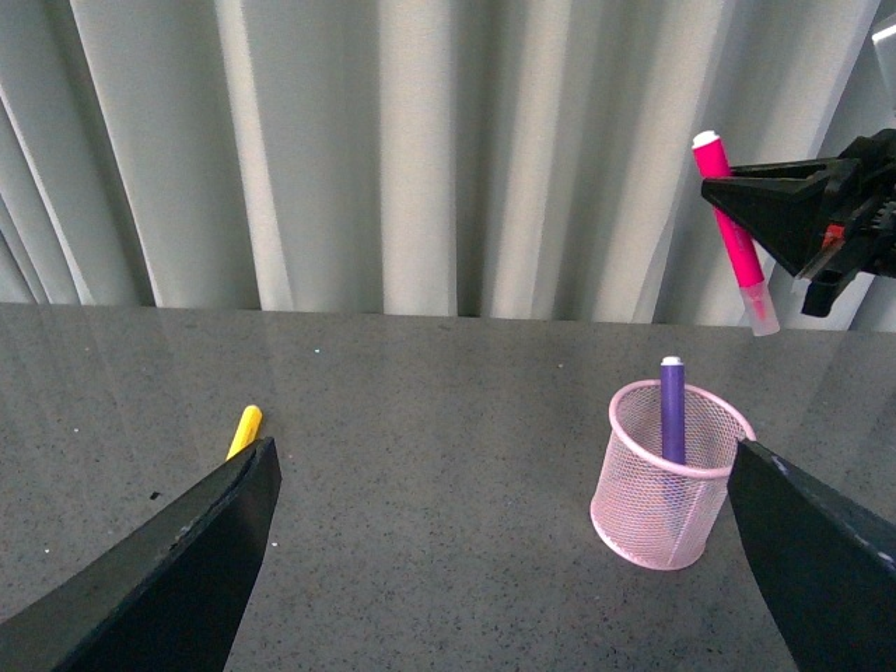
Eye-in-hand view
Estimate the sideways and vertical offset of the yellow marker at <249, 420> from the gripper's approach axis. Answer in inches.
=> left: 6.9 in, down: 8.6 in
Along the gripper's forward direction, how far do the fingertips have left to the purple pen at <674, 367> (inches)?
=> 9.2 in
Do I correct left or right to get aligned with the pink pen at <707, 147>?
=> right
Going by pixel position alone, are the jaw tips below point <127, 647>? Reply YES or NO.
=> NO
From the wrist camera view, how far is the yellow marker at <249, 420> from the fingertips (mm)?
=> 407 mm
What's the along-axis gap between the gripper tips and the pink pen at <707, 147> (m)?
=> 0.238 m
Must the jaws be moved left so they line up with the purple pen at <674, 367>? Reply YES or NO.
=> NO
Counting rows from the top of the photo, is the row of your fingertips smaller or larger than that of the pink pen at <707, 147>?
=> larger
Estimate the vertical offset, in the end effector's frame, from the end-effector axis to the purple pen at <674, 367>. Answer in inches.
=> down: 5.0 in
